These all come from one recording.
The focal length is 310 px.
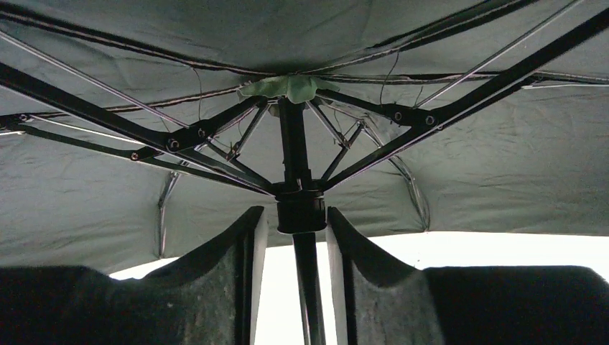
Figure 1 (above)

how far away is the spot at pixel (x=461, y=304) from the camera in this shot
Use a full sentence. The spot at pixel (x=461, y=304) has a depth from the camera of 31 mm.
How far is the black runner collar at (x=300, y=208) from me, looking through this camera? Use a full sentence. The black runner collar at (x=300, y=208) lies at roughly 151 mm from the camera.
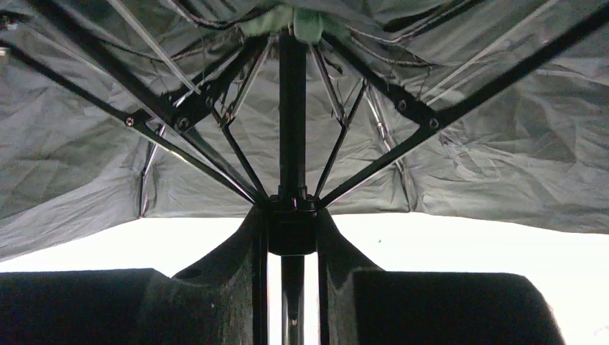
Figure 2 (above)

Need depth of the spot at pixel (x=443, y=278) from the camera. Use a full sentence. The depth at the spot at pixel (x=443, y=278) is 34 mm.
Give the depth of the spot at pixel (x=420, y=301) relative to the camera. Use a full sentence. The z-distance from the camera to the spot at pixel (x=420, y=301) is 32 mm.
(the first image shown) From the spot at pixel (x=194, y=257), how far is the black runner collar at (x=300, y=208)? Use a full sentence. The spot at pixel (x=194, y=257) and the black runner collar at (x=300, y=208) are 70 mm apart.
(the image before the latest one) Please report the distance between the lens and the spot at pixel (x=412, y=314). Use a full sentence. The spot at pixel (x=412, y=314) is at a depth of 39 mm.
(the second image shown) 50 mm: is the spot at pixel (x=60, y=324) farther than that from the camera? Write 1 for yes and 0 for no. 0
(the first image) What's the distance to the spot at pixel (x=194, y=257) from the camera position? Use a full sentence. The estimated depth of the spot at pixel (x=194, y=257) from the camera is 87 mm.
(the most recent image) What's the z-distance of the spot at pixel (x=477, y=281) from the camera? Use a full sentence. The spot at pixel (x=477, y=281) sits 33 mm from the camera.
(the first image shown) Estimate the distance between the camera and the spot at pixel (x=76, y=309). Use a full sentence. Seen from the camera, the spot at pixel (x=76, y=309) lies at a depth of 34 mm.
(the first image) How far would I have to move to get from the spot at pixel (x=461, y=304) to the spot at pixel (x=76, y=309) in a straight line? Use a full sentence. Going straight from the spot at pixel (x=461, y=304) to the spot at pixel (x=76, y=309) covers 41 mm.
